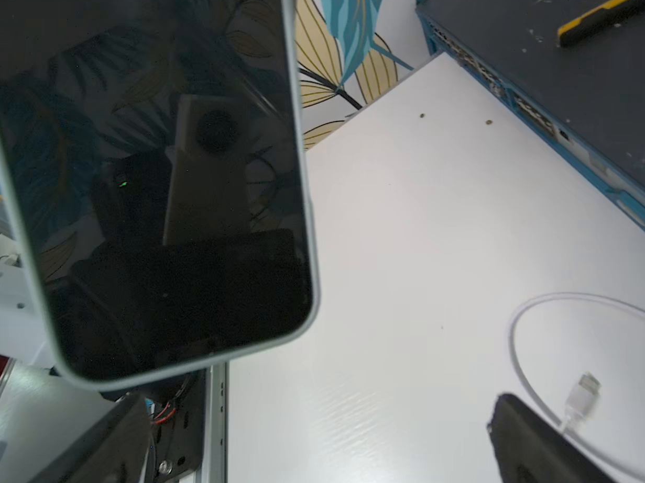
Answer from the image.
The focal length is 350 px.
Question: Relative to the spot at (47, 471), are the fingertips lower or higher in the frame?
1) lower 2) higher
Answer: 2) higher

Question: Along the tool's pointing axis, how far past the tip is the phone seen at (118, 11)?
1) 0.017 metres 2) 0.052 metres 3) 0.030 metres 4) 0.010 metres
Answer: 3) 0.030 metres

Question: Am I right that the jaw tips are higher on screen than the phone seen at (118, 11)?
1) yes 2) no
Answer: 2) no

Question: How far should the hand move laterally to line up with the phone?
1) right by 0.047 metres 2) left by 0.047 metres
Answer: 2) left by 0.047 metres

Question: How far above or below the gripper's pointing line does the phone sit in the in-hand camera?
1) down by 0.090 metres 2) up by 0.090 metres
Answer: 2) up by 0.090 metres

